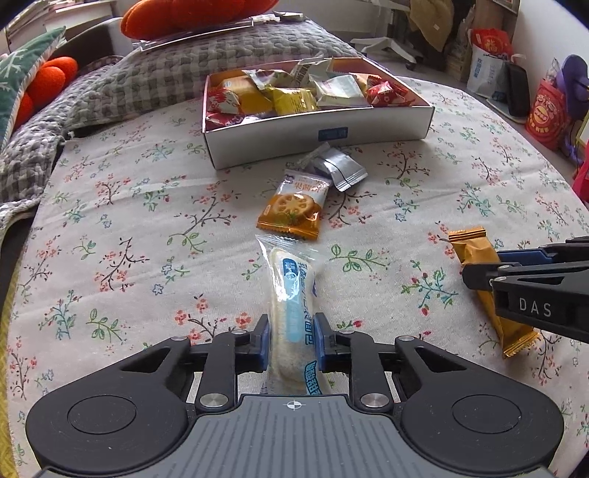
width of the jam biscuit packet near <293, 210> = 4.2 cm
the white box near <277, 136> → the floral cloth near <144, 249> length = 16.2 cm
